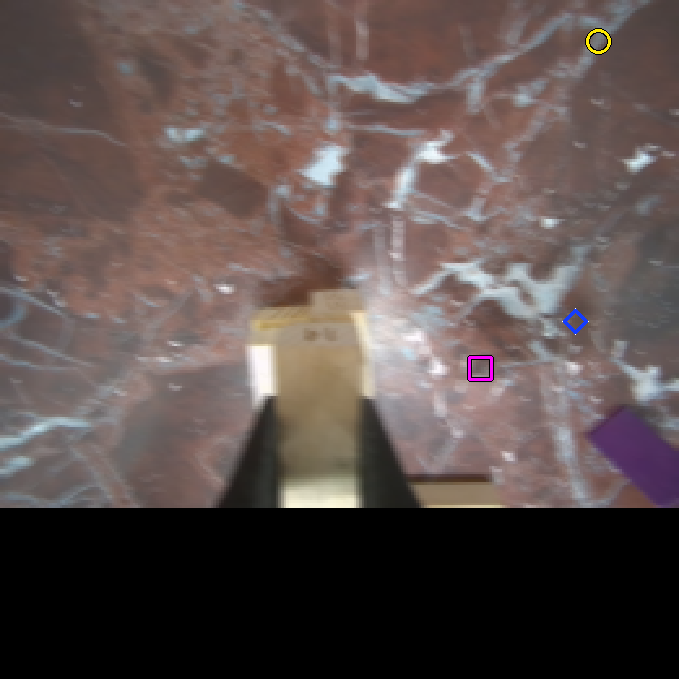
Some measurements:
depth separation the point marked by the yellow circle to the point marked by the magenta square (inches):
1.5
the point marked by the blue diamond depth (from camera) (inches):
6.7
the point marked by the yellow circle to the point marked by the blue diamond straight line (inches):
5.2
